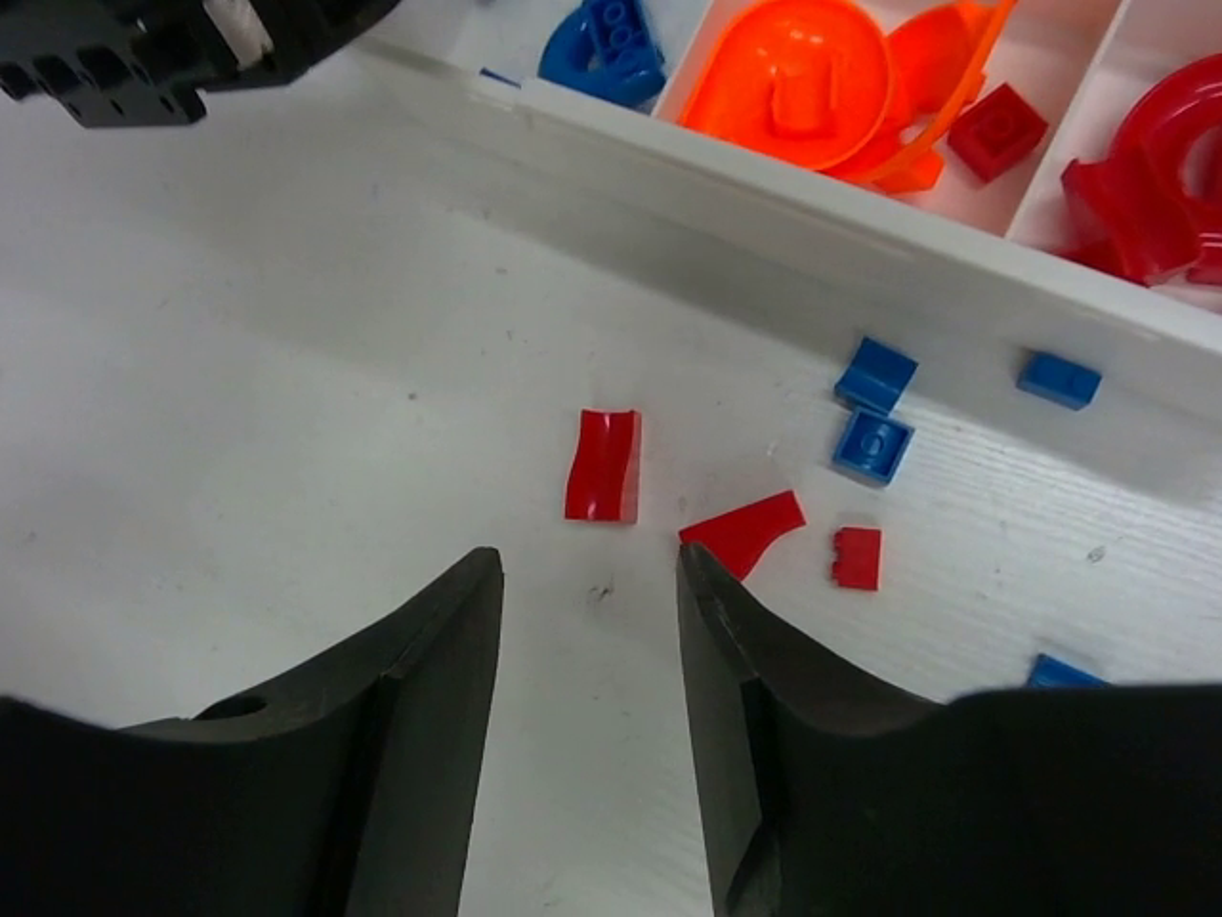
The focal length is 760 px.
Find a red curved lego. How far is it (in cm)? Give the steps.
Location: (608, 465)
Endpoints: (599, 523), (606, 410)
Span in the image = sqrt((606 - 599)^2 + (523 - 410)^2) = 113 px
Actual span ≈ 3.3 cm
Distance from the camera = focal length * actual span / span in the image = 760 * 3.3 / 113 = 22.2 cm
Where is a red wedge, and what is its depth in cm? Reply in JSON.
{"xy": [739, 530], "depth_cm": 19.5}
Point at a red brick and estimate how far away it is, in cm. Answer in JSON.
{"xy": [999, 130], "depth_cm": 18.7}
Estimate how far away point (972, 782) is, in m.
0.032
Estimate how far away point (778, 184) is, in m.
0.152
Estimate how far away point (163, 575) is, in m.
0.260
